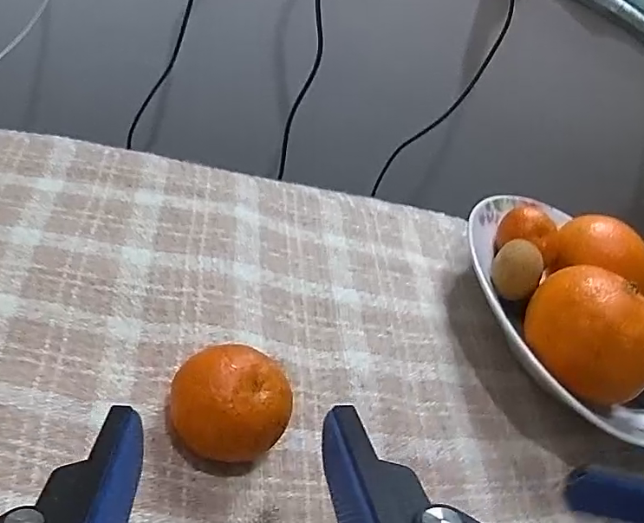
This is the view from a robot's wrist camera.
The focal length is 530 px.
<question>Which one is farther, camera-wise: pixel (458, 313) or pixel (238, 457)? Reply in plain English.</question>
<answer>The farther one is pixel (458, 313).</answer>
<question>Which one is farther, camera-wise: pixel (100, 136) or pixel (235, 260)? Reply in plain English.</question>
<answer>The farther one is pixel (100, 136).</answer>
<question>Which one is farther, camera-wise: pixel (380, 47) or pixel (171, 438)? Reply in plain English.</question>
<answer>The farther one is pixel (380, 47).</answer>
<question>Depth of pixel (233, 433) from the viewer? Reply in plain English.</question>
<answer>Somewhere near 151 mm.</answer>
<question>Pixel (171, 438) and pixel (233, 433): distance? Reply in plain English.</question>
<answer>It comes to 27 mm.</answer>
